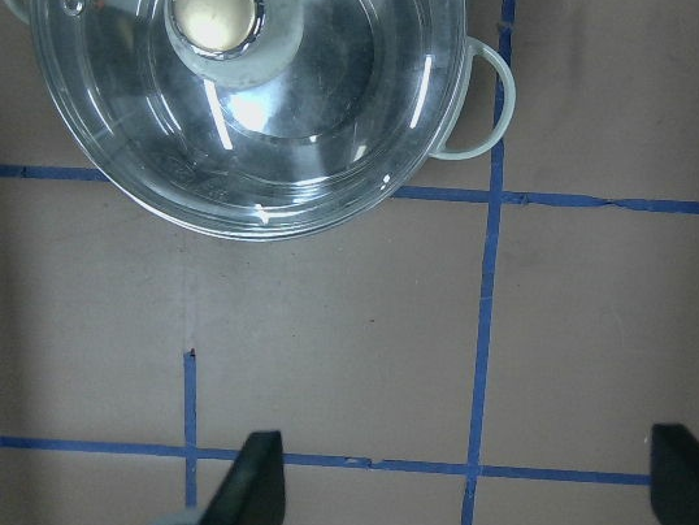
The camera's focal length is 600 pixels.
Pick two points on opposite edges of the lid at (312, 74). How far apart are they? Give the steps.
Actual size ≈ 23.6 cm
Opposite edges: (46, 74), (464, 74)
Apparent size = 464 - 46 = 418 px
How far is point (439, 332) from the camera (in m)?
0.500
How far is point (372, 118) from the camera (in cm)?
41.2
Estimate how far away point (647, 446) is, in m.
0.513
